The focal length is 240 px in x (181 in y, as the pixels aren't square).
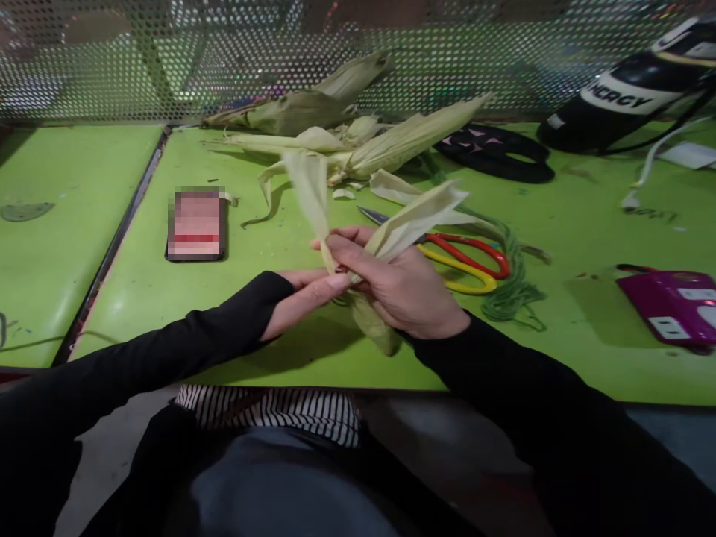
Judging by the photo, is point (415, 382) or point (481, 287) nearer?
point (415, 382)

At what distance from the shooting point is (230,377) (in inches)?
7.95

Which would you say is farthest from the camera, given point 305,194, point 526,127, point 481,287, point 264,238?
point 526,127

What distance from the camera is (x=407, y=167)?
481mm

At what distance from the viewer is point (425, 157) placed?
466 mm

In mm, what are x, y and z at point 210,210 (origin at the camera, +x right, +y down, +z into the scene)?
(-197, -113, 290)

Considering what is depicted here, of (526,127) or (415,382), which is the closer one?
(415,382)

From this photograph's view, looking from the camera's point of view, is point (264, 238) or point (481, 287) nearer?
point (264, 238)

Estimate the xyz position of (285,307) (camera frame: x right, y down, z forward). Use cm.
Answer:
(-4.6, 3.6, 15.9)

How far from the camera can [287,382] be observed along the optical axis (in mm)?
223

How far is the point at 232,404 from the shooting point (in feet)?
1.33

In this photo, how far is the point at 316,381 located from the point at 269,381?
46mm

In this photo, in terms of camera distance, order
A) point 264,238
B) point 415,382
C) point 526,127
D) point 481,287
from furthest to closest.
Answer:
1. point 526,127
2. point 481,287
3. point 264,238
4. point 415,382

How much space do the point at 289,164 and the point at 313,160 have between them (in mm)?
29

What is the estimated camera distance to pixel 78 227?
0.689ft

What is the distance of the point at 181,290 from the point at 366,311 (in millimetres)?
204

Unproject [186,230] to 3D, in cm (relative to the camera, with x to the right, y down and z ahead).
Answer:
(-22.7, -7.2, 27.2)

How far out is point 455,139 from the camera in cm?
54.5

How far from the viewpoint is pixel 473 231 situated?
16.58 inches

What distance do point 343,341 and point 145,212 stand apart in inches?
14.24

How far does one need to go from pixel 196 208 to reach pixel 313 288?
25.7 centimetres

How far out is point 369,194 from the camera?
414 mm

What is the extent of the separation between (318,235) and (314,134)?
28.0 centimetres
